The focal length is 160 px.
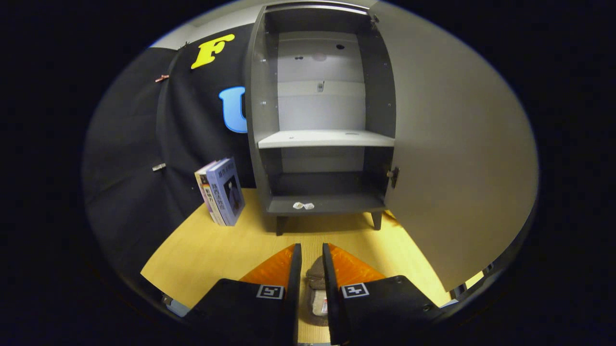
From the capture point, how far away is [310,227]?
1.614ft

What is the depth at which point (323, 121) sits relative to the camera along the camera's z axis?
0.568m

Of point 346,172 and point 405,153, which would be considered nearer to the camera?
point 405,153

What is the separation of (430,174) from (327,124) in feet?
1.478

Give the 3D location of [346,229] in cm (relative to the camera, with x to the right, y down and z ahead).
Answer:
(10.9, 18.5, 47.5)

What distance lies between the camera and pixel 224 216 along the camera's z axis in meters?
0.470

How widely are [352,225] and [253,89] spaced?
52.6 cm

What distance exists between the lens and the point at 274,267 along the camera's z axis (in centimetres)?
9.2

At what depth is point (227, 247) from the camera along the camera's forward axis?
1.285ft

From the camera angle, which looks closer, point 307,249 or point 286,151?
point 307,249

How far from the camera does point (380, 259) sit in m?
0.342

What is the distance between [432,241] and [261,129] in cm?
44.4

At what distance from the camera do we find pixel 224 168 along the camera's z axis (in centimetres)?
47.3

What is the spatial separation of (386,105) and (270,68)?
1.259ft

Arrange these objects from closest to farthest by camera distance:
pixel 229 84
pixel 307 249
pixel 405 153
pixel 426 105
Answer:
pixel 426 105 < pixel 405 153 < pixel 307 249 < pixel 229 84

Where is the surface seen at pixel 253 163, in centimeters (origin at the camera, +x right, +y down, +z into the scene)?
(-13.0, -4.1, 33.0)

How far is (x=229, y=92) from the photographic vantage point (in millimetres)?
538
